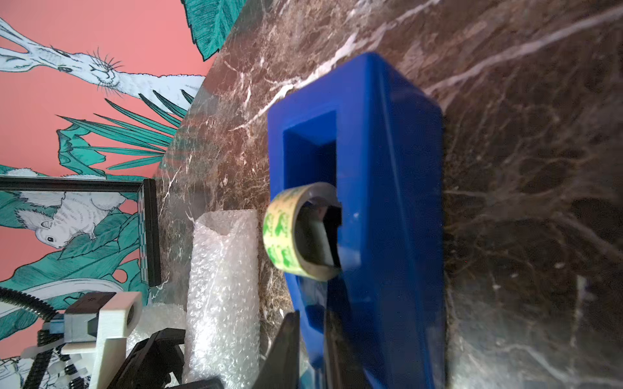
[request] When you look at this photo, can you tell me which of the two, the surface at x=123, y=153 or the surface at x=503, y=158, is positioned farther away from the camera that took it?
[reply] The surface at x=123, y=153
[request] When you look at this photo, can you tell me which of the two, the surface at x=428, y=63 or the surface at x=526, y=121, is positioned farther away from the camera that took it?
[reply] The surface at x=428, y=63
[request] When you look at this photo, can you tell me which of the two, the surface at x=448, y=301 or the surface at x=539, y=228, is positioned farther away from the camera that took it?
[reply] The surface at x=448, y=301
